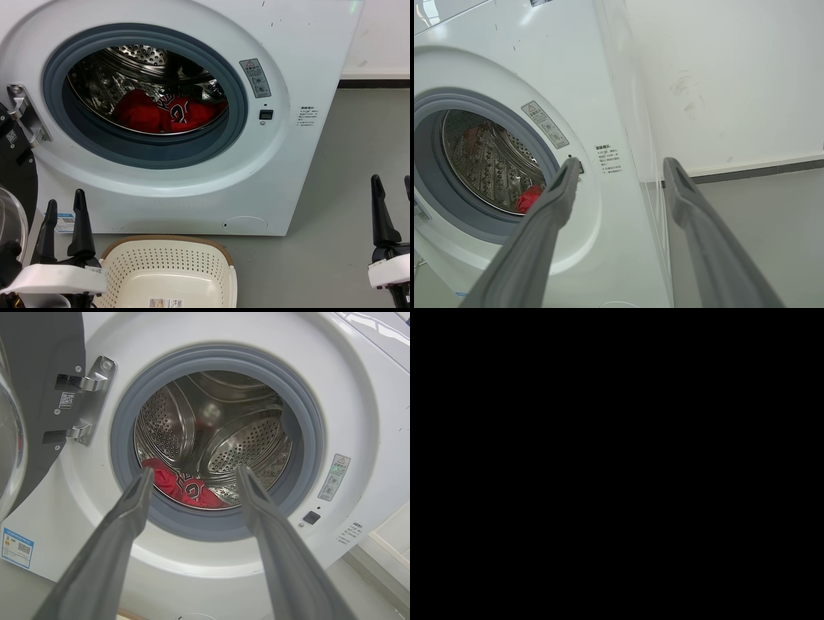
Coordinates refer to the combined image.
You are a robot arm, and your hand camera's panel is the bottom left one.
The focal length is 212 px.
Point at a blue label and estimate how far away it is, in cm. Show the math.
Location: (17, 546)
Endpoints: (1, 542), (31, 555)
Span in pixels = √((31 - 1)² + (555 - 542)²) = 33 px
True span ≈ 7.1 cm
Depth = focal length · true span / span in pixels = 212 · 7.1 / 33 = 45.6 cm
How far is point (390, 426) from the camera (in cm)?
28.4
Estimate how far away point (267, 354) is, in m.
0.275
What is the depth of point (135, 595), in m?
0.483
